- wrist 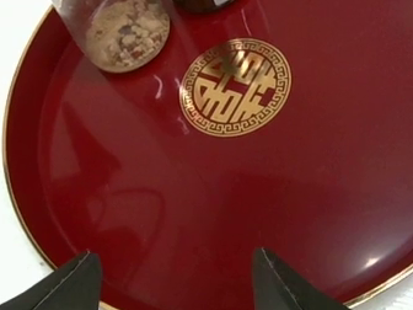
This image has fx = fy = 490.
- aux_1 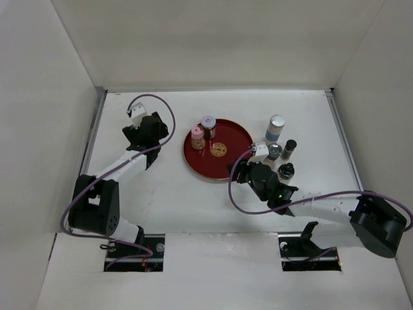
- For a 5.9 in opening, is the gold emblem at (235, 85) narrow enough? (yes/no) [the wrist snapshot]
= yes
